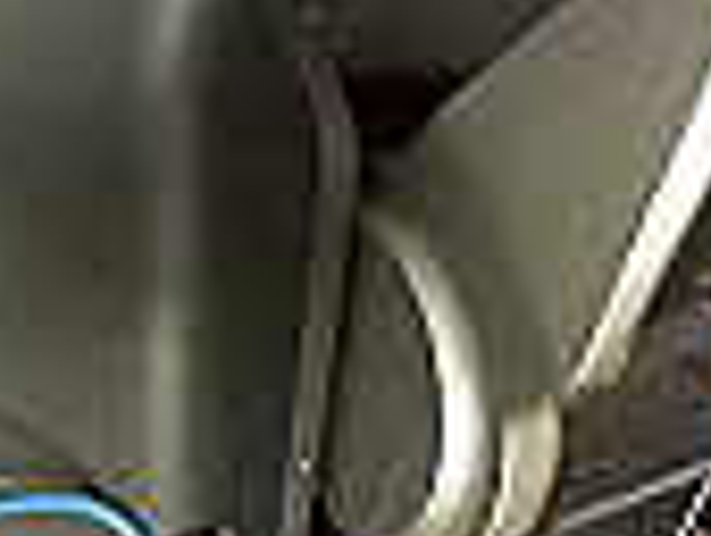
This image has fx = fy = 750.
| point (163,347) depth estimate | 22 centimetres |
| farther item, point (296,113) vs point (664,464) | point (664,464) |
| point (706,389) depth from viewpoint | 22 centimetres |
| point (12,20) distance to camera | 18 centimetres |
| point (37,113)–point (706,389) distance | 20 centimetres |
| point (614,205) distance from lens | 16 centimetres |
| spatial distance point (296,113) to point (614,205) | 8 centimetres |
